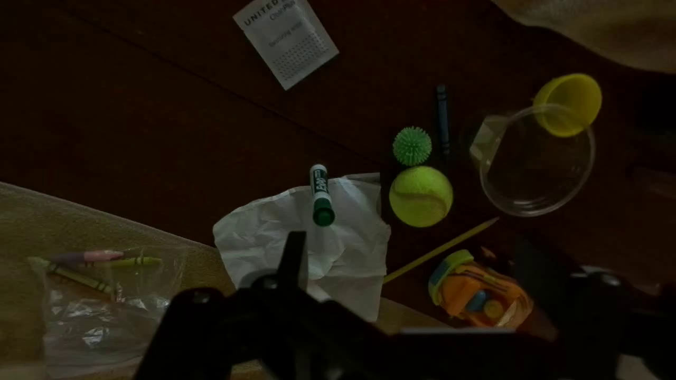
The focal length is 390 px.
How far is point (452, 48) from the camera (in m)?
0.382
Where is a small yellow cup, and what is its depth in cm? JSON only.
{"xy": [572, 101], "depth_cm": 39.6}
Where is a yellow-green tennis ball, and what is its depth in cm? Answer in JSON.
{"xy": [421, 197], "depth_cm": 37.7}
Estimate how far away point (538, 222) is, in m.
0.465
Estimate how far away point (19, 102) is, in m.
0.370
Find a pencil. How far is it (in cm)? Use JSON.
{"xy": [441, 249], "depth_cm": 46.6}
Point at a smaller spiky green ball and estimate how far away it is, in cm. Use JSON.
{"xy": [412, 145], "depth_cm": 39.0}
